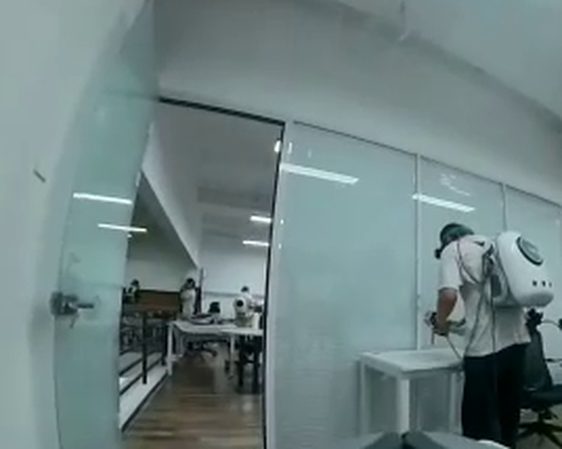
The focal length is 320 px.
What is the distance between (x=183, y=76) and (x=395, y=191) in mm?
1651

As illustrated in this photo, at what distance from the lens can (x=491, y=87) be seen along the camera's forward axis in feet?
8.524

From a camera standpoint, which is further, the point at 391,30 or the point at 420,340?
the point at 391,30

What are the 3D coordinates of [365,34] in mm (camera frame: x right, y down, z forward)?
(615, -1626, 2481)

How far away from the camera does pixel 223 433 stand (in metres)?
2.223

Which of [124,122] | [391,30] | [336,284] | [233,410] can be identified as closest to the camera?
[124,122]

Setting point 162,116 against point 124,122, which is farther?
point 162,116

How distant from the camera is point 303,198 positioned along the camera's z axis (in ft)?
6.893

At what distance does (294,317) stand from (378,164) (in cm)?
125.1

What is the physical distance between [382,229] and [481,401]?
4.344 feet

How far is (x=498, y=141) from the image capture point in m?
2.639

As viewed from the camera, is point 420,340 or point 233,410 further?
point 233,410

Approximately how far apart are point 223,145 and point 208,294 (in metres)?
2.372

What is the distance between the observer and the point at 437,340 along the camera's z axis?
2.041 metres

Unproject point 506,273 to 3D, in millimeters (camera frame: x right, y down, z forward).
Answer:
(1044, 215, 1221)

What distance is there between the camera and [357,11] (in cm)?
228.3

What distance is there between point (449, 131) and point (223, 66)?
188.9 cm

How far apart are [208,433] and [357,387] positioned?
1.240 metres

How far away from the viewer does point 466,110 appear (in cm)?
260.3

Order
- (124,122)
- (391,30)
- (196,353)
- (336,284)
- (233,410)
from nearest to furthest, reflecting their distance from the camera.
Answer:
(124,122), (336,284), (391,30), (233,410), (196,353)

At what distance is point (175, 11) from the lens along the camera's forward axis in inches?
85.08

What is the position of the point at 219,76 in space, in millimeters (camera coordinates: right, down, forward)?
(-443, -978, 2157)

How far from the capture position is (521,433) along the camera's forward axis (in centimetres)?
151.6
